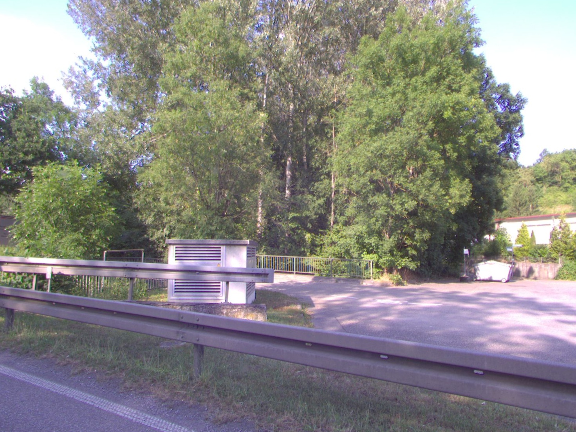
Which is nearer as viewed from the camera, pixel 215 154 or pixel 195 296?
pixel 195 296

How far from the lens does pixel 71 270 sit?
8.02 metres

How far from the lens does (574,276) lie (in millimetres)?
37077

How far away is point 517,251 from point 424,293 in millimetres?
34448

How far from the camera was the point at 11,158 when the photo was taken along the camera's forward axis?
21958mm

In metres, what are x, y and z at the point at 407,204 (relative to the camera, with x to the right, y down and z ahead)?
(5.94, -0.56, 18.98)

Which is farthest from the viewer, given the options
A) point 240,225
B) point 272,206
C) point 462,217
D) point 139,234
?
point 139,234

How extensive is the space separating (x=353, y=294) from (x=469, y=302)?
4.51 meters

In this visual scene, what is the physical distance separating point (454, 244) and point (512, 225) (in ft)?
126

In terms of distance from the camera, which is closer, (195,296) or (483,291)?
(195,296)

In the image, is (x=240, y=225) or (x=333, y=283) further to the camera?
(x=333, y=283)

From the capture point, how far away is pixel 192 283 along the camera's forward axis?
9925mm

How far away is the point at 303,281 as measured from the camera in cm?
2101

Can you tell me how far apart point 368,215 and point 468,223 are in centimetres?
729

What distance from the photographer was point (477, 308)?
1261 centimetres

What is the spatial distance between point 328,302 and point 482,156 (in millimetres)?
16247

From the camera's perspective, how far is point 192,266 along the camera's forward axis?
818 centimetres

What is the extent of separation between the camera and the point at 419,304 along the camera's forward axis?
44.0ft

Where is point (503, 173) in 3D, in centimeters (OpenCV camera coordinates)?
(1452, -276, 2552)

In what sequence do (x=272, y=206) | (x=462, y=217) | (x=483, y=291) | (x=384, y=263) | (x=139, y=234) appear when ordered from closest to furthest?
(x=272, y=206) < (x=483, y=291) < (x=384, y=263) < (x=462, y=217) < (x=139, y=234)

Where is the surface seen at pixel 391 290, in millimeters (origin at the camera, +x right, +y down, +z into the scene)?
(4741, 3303, 17341)

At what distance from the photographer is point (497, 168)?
26240mm

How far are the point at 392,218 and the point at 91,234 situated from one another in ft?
48.7
